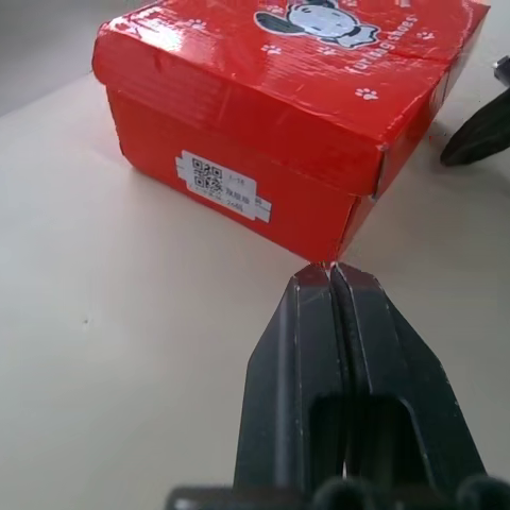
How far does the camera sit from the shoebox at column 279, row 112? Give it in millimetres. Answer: Somewhere near 177 mm.
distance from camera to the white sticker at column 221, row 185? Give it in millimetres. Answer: I'd estimate 219 mm.
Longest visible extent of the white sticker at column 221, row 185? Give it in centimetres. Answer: I'd guess 5.8 cm.
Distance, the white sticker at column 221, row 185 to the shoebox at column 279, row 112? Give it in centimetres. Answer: Close to 5.8 cm.
